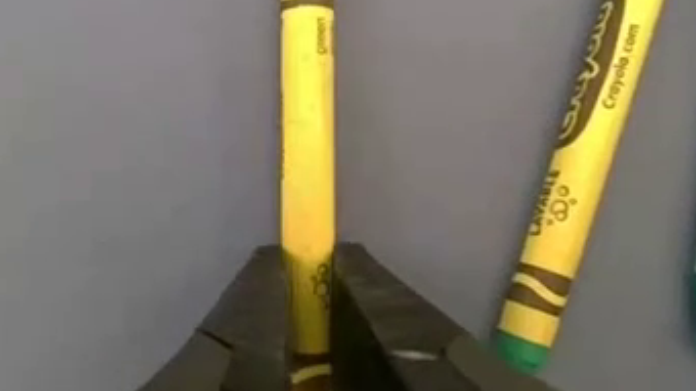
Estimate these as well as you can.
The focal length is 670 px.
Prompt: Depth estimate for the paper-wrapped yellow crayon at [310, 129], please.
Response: Approximately 0.105 meters

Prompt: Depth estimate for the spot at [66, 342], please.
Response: Approximately 0.108 meters

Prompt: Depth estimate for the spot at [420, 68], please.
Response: Approximately 0.115 meters

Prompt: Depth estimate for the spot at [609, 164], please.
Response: Approximately 0.113 meters

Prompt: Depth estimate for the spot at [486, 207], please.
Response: Approximately 0.116 meters

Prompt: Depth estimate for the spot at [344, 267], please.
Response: Approximately 0.097 meters

